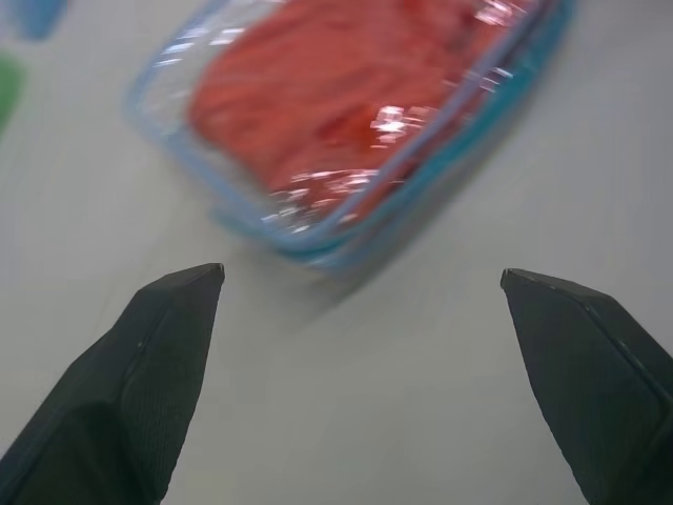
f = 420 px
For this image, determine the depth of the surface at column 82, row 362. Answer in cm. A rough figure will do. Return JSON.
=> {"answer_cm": 6}
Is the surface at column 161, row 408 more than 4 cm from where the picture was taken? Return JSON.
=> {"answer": true}
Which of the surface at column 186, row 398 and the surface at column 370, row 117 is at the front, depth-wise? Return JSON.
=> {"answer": "surface at column 186, row 398"}
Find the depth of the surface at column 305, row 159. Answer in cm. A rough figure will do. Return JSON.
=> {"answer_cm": 21}
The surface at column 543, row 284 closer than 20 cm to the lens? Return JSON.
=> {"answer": true}
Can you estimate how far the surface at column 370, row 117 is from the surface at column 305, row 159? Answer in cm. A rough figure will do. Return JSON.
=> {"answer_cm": 4}
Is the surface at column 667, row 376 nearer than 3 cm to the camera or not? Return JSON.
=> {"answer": false}
